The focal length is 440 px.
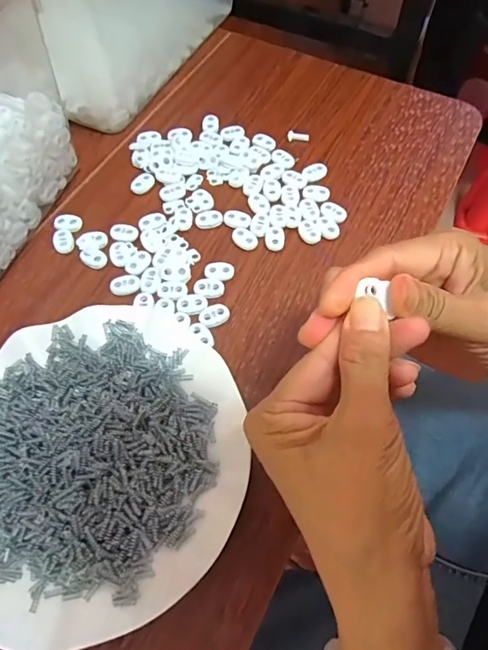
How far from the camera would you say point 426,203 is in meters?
0.381

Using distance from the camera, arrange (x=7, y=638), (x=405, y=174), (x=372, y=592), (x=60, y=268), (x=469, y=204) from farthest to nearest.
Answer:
(x=469, y=204)
(x=405, y=174)
(x=60, y=268)
(x=7, y=638)
(x=372, y=592)

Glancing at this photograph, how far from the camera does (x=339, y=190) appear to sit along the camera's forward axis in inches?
15.20

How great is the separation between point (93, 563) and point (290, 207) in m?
0.285

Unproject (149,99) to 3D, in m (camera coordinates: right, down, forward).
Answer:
(-0.093, -0.221, 0.432)

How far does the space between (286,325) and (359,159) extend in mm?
189

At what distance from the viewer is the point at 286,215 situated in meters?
0.361

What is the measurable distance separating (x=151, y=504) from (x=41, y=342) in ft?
0.432

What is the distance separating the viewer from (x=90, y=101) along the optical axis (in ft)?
1.306

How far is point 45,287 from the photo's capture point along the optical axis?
0.342 meters

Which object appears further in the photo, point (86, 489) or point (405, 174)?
point (405, 174)

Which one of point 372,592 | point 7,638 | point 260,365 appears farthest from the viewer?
point 260,365

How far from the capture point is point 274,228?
35.8cm

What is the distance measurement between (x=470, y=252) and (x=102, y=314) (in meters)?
0.227

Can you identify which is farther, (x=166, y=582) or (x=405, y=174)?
(x=405, y=174)

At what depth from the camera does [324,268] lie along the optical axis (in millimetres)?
346

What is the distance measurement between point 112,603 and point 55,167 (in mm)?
318

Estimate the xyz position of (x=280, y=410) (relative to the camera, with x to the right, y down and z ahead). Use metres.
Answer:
(0.016, 0.037, 0.195)

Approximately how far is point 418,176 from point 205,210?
0.194m

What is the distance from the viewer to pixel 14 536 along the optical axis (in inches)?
9.53

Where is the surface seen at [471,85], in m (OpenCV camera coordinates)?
(0.575, -0.607, 1.122)

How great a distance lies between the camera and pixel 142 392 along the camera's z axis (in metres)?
0.282

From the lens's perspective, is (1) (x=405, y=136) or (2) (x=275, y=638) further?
(1) (x=405, y=136)
